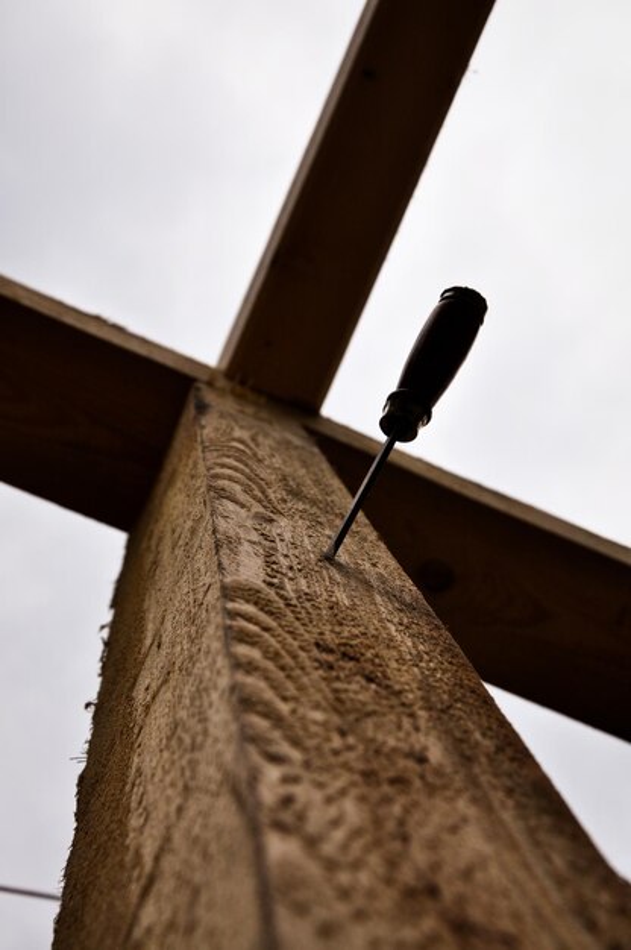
What distance separates the spot at pixel (x=340, y=741) from the camera? [mm]
444 millimetres
Could you tell me how far apart the spot at pixel (x=395, y=774) and the screwdriver shaft seen at (x=361, y=497) really are? [mm]
234 millimetres
What is the range offset of the screwdriver shaft seen at (x=361, y=497) behind the spot at pixel (x=426, y=809)? [mm]
214 millimetres
How far back from the lens is the spot at pixel (x=539, y=812)? [mm]
446 millimetres
Compute the depth of the spot at pixel (x=395, y=774) in camera coordinates. [mm]
437 millimetres
Estimate, in the real 3D scene, the distance from the spot at pixel (x=340, y=741) to the spot at pixel (x=539, y=812). [mm]
94 millimetres
